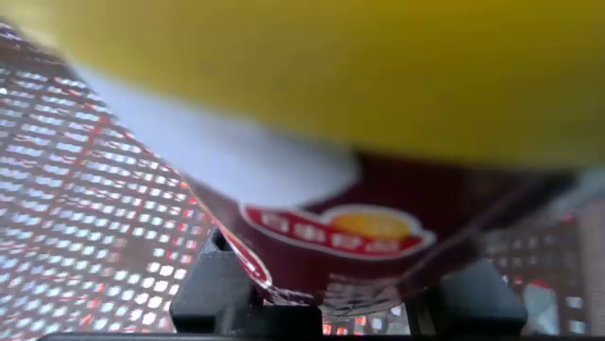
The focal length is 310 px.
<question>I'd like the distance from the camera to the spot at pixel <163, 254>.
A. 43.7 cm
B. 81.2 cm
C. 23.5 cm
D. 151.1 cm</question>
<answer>C</answer>
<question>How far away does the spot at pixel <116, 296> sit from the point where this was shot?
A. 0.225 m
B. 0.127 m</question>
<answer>A</answer>
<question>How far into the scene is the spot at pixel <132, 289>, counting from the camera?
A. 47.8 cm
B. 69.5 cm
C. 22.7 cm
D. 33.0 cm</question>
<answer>C</answer>
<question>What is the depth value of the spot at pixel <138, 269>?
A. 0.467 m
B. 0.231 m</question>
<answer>B</answer>
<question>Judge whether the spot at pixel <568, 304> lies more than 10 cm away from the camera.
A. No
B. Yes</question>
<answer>B</answer>
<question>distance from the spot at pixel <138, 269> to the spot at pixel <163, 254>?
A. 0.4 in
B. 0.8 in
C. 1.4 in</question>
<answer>B</answer>
